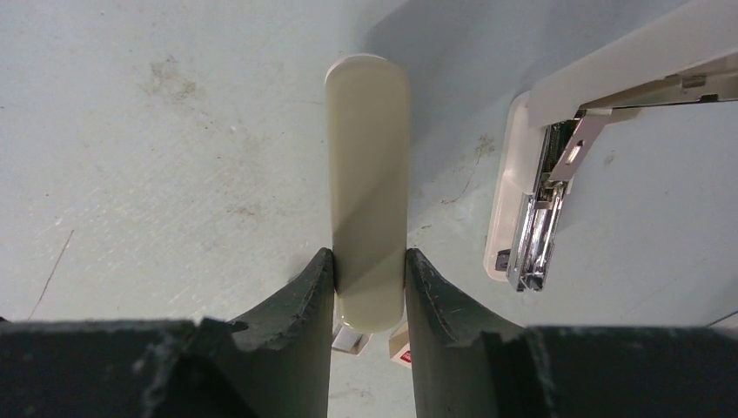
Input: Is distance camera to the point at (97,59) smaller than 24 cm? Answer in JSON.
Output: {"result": true}
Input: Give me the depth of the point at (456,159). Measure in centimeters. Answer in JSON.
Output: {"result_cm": 19.0}
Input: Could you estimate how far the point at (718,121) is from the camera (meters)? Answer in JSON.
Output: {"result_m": 0.195}
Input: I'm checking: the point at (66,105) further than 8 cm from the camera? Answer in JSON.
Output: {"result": true}
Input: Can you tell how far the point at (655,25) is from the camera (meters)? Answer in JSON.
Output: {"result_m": 0.097}
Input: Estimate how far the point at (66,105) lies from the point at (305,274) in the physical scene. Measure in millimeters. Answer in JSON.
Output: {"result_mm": 139}
